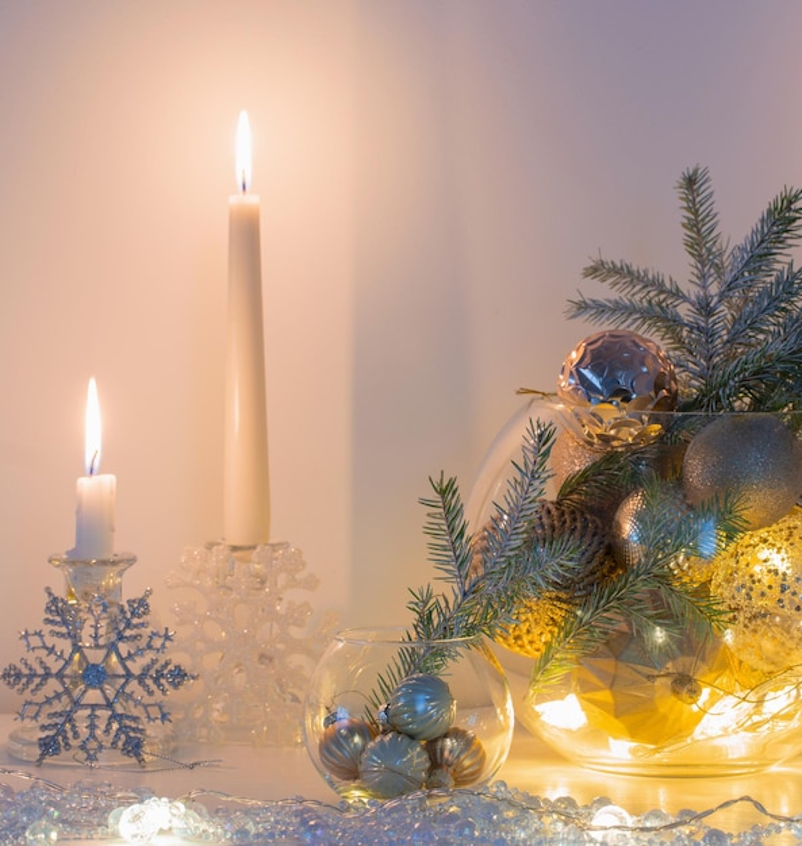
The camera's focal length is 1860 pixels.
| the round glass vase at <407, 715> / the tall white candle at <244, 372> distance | 27.3 centimeters. |
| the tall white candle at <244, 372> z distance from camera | 104.0 centimeters. |
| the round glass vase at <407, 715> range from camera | 83.8 centimeters. |
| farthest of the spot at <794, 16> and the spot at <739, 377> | The spot at <794, 16>. |
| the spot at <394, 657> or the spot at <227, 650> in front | The spot at <394, 657>. |
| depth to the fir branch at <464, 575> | 90.5 centimeters. |
